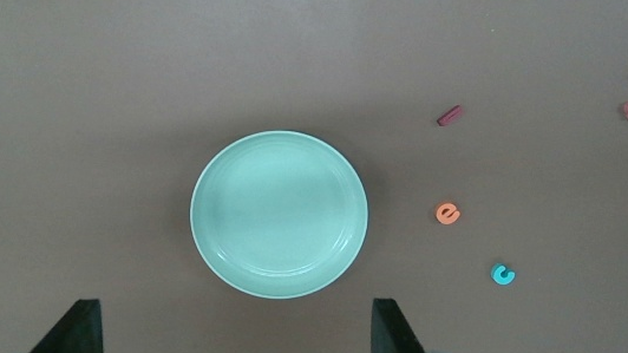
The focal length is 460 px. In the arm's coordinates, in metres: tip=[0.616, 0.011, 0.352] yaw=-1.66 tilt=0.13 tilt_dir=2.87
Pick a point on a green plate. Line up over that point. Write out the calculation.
Green plate: pixel (280, 207)
Going straight down, the gripper lands at: (264, 123)
Offset right in the image ≈ 0.016 m
Offset up in the image ≈ -0.097 m
Image right, in the arm's axes = (cos(yaw), sin(yaw)) = (cos(-1.66), sin(-1.66)) = (-0.089, -0.996)
Image up, in the arm's axes = (-sin(yaw), cos(yaw)) = (0.996, -0.089)
Move = offset right × image right + offset up × image up = 0.016 × (-0.089, -0.996) + (-0.097) × (0.996, -0.089) = (-0.098, -0.007) m
New position = tip + move = (0.616, 0.011) + (-0.098, -0.007) = (0.518, 0.004) m
Distance to move = √((-0.098)² + (-0.007)²) = 0.098 m
Already lined up (within 0.02 m)? 0.098 ≥ 0.02, so no
